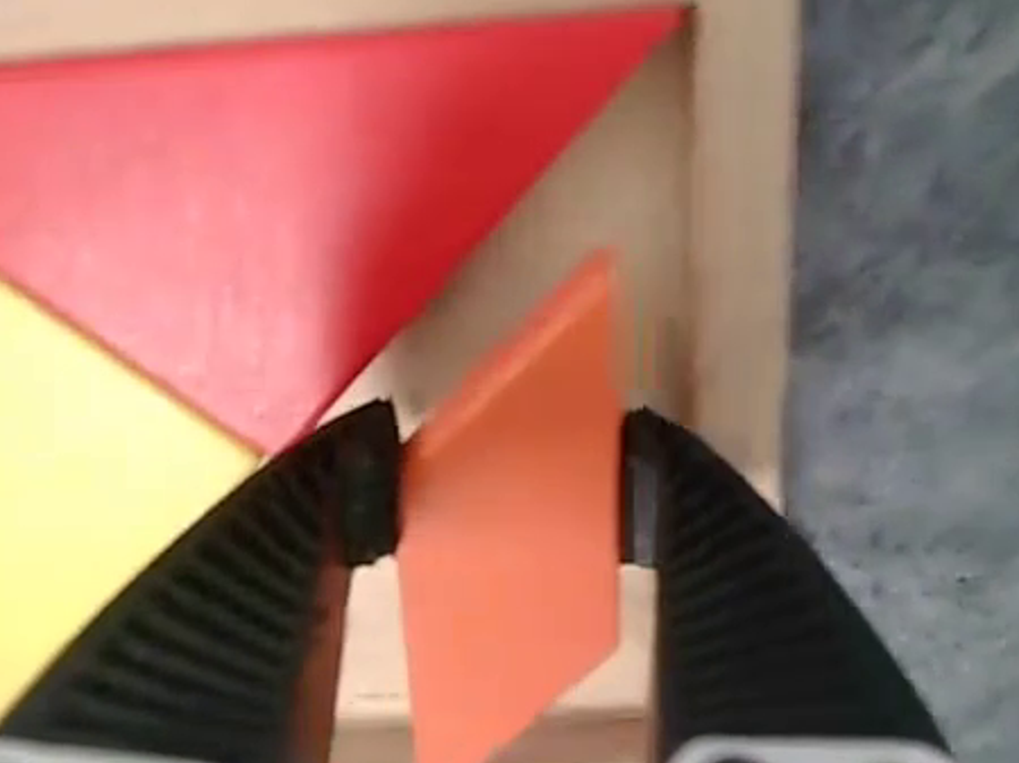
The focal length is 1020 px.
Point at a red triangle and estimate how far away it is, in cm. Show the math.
Position in the image: (238, 211)
Edges: (224, 46), (259, 446)
Apparent span = sqrt((259 - 224)**2 + (446 - 46)**2) = 402 px
Real span ~ 4.9 cm
Distance = focal length * real span / apparent span = 1020 * 4.9 / 402 = 12.4 cm
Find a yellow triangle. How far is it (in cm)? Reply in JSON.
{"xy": [32, 472], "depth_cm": 13.3}
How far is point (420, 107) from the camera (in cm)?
11.0
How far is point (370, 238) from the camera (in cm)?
11.6
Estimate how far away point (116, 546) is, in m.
0.137
